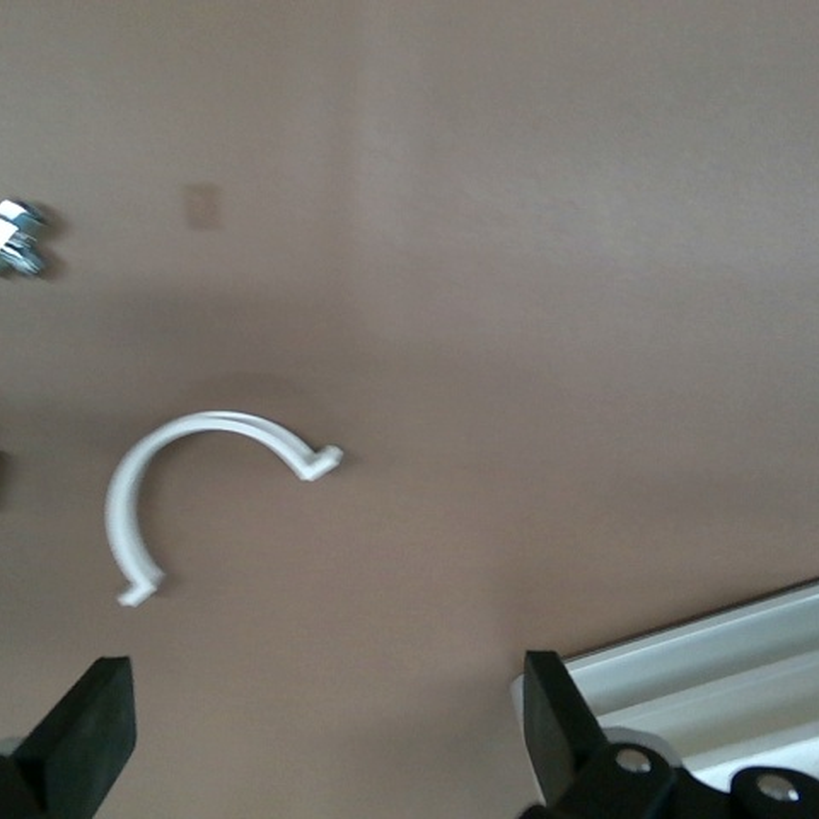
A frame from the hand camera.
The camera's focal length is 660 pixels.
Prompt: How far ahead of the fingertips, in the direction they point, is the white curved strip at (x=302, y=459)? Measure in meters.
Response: About 0.309 meters

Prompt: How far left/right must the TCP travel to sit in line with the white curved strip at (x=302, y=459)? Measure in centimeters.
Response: Left by 4.1 centimeters

